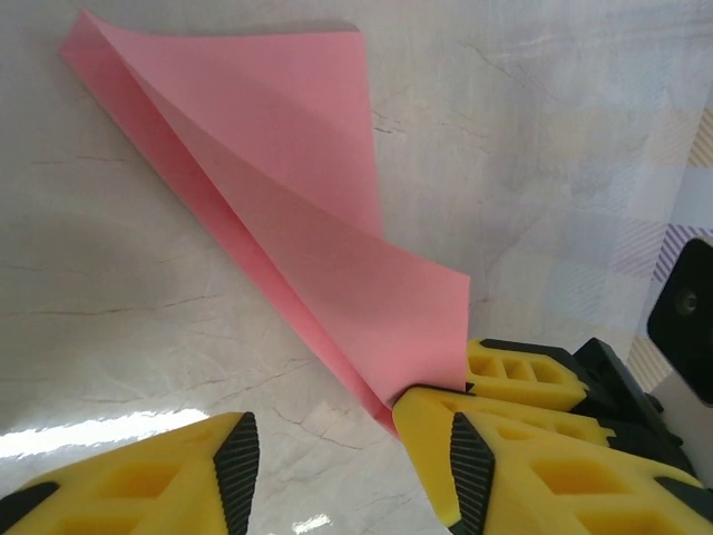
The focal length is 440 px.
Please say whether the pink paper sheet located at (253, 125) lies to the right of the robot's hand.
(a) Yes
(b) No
(b)
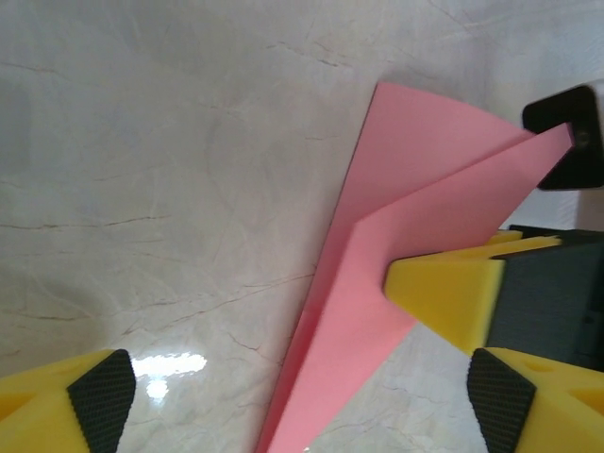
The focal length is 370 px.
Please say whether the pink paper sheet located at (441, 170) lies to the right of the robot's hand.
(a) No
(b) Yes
(b)
